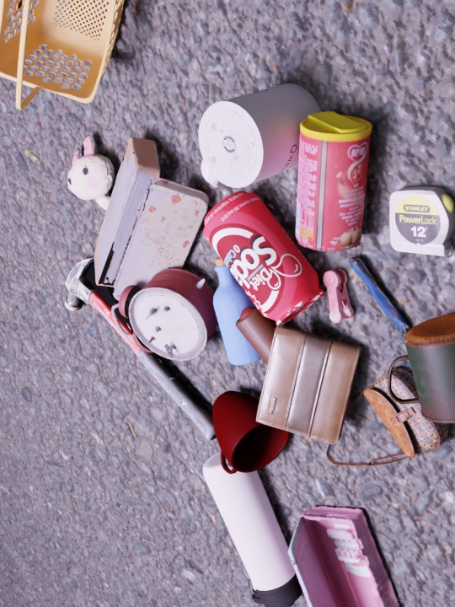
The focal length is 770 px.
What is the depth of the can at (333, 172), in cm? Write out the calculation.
Endpoints: (335, 111), (330, 251)
True size ≈ 13.5 cm
Apparent size = √((335 − 330)² + (251 − 111)²) = 140 px
Depth = focal length × true size / apparent size = 770 × 13.5 / 140 = 74.2 cm
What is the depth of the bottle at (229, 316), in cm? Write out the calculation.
Endpoints: (220, 258), (248, 364)
True size ≈ 13.2 cm
Apparent size = √((248 − 220)² + (364 − 258)²) = 110 px
Depth = focal length × true size / apparent size = 770 × 13.2 / 110 = 92.4 cm
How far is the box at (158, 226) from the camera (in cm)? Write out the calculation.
Endpoints: (152, 140), (103, 286)
True size ≈ 19.8 cm
Apparent size = √((152 − 103)² + (286 − 140)²) = 154 px
Depth = focal length × true size / apparent size = 770 × 19.8 / 154 = 99.0 cm
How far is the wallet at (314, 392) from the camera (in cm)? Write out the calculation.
Endpoints: (317, 336), (293, 433)
True size ≈ 11.2 cm
Apparent size = √((317 − 293)² + (433 − 336)²) = 100 px
Depth = focal length × true size / apparent size = 770 × 11.2 / 100 = 86.2 cm
